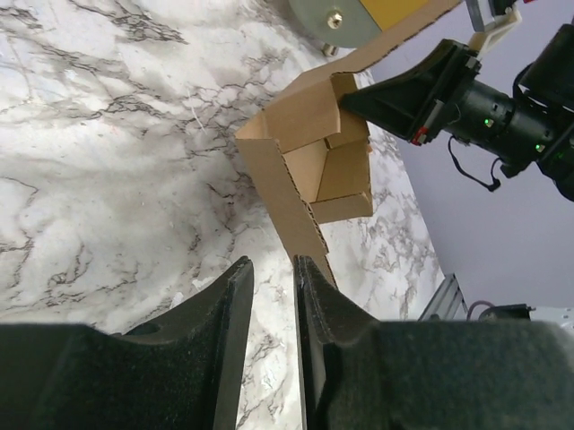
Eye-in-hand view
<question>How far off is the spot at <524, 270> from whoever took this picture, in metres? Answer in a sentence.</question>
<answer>The camera is 0.706 m from the spot at <524, 270>.</answer>
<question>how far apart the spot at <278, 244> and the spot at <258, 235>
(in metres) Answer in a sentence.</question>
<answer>I get 0.026 m.</answer>
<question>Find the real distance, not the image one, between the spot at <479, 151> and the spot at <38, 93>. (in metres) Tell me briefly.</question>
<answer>Close to 0.749 m.</answer>
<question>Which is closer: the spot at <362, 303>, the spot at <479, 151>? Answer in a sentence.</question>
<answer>The spot at <362, 303> sits closer.</answer>
